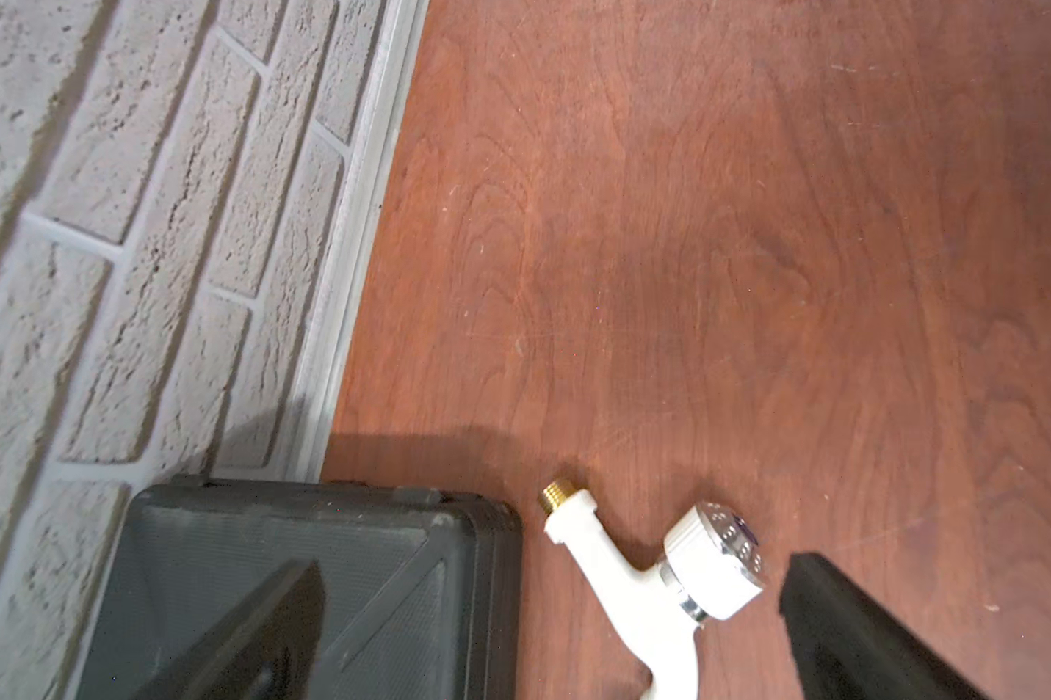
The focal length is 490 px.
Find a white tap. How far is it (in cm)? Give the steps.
Location: (658, 602)
Edges: (604, 609), (752, 534)
Size in the image = √((752 - 604)² + (609 - 534)²) = 166 px
Actual size ≈ 6.9 cm
Distance = focal length · actual size / size in the image = 490 · 6.9 / 166 = 20.4 cm
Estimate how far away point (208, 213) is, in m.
0.328
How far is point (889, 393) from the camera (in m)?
0.219
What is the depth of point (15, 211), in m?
0.241
